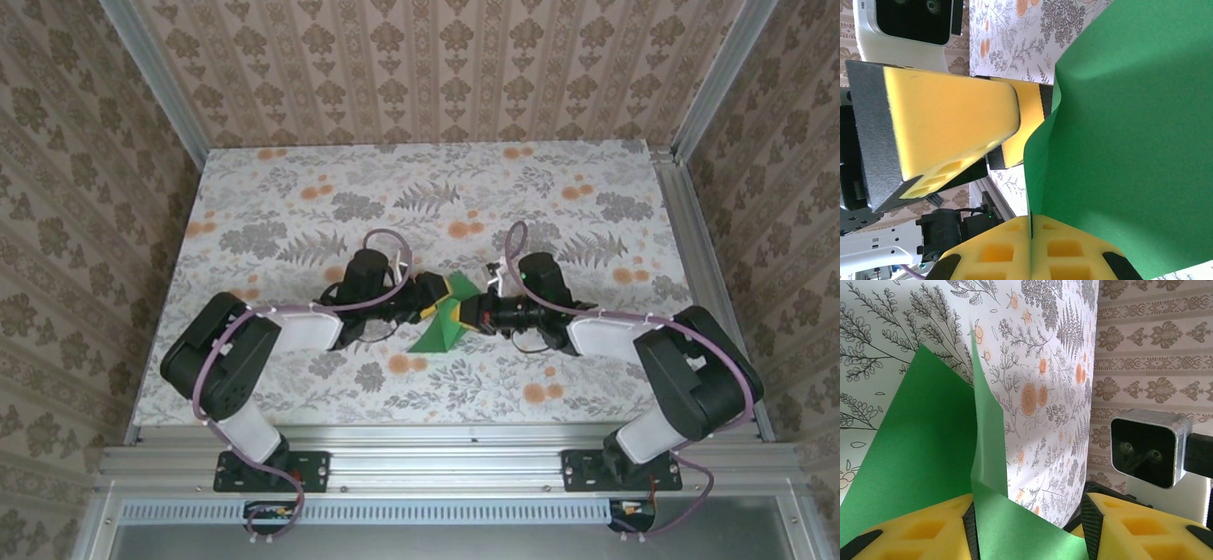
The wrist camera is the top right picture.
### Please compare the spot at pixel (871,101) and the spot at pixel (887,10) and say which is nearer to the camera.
The spot at pixel (871,101)

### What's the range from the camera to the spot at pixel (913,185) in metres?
Around 0.074 meters

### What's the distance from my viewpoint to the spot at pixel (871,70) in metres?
Around 0.070 meters

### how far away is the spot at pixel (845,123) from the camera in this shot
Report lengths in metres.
Around 0.102 meters

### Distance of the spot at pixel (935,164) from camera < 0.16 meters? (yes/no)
Yes

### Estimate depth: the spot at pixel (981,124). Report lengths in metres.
Around 0.068 meters

